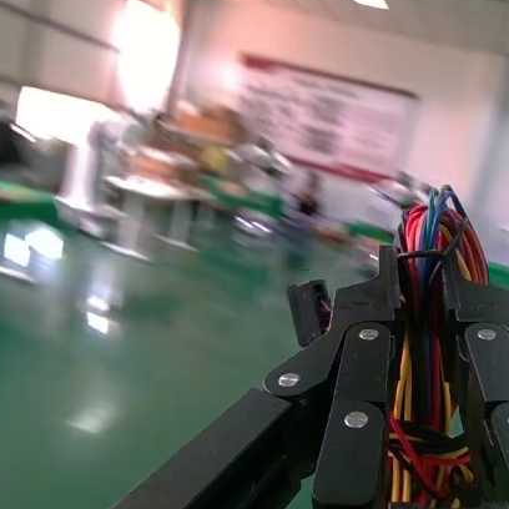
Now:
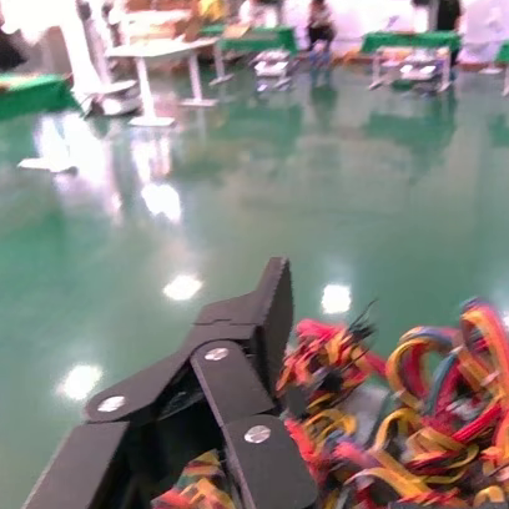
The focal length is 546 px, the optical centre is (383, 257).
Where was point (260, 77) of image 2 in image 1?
[240, 233]
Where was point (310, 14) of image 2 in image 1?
[302, 189]
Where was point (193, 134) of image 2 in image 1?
[160, 270]
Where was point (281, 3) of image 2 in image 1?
[279, 173]
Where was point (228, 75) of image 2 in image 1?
[216, 226]
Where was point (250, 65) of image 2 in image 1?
[234, 220]
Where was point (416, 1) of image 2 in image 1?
[398, 203]
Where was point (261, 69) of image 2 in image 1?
[243, 225]
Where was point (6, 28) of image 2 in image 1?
[19, 132]
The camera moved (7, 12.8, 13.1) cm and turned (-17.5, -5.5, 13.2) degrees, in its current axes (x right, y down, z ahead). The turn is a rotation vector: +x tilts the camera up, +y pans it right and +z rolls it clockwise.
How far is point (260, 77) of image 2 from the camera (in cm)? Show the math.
Same point in image 1: (240, 233)
Lens distortion: small
Corrected for the turn = (240, 233) rotated by (17.5, 5.5, -13.2) degrees = (267, 91)
Parallax in y = 91 - 77 = 14 px
Pixels from centre = 91 - 257 = -166 px
Depth = (focal length * move down - pixels from centre * move ahead) / parallax = (546 * 12.8 - (-166) * 13.1) / 14 = (6988.8 - (-2174.6)) / 14 = 9163.4 / 14 = 654.5 cm
